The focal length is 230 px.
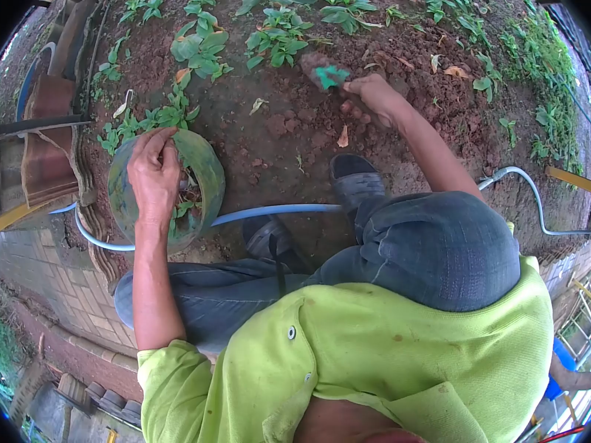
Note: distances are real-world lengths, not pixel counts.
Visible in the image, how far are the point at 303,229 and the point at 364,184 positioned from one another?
0.592 feet

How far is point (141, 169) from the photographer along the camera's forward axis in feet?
0.70

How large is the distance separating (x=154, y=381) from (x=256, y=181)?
0.42 metres

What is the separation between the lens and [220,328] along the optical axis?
0.32 m

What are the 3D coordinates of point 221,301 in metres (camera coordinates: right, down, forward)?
(-0.115, 0.123, 0.324)

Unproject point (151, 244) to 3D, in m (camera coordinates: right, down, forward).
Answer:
(-0.179, 0.027, 0.241)

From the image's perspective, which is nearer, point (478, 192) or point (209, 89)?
point (478, 192)

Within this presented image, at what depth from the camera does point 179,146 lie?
313 mm

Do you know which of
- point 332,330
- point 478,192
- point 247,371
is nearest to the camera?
point 332,330

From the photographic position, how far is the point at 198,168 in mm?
329

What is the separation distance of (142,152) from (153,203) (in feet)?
0.21

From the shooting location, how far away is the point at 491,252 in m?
0.10

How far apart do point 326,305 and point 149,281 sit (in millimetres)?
218

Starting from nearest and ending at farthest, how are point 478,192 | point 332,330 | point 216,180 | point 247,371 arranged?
point 332,330
point 247,371
point 478,192
point 216,180

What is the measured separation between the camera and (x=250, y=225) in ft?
1.67

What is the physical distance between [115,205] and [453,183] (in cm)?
59.9

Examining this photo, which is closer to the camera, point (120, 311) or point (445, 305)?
point (445, 305)

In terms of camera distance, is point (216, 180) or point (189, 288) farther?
point (216, 180)

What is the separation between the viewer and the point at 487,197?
19.66 inches

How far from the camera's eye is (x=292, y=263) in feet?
1.65

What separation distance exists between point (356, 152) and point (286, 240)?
0.25 m

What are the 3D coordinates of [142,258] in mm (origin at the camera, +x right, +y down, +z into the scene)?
(-195, 45, 237)

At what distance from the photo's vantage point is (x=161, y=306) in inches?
9.57
